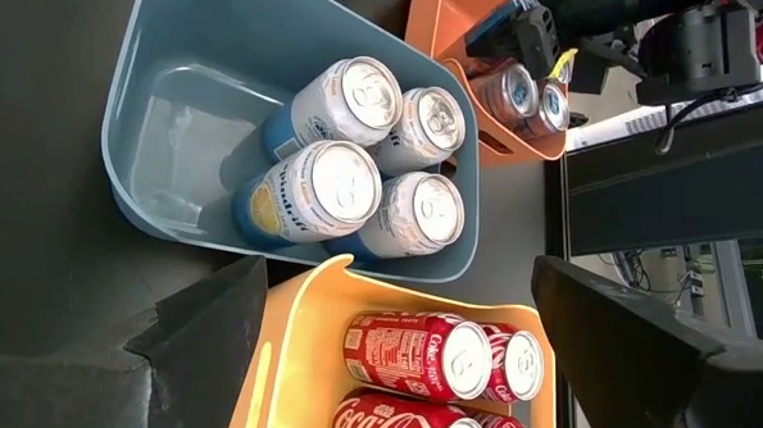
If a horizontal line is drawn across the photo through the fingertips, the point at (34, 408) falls below it.
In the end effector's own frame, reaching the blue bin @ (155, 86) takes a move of 171 millimetres left, 28 millimetres up and 235 millimetres forward.
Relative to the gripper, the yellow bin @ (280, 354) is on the left.
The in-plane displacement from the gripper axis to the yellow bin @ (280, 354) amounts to 56 millimetres left and 102 millimetres down.
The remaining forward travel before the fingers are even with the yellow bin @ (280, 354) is 88 millimetres.
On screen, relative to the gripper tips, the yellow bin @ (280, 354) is lower.
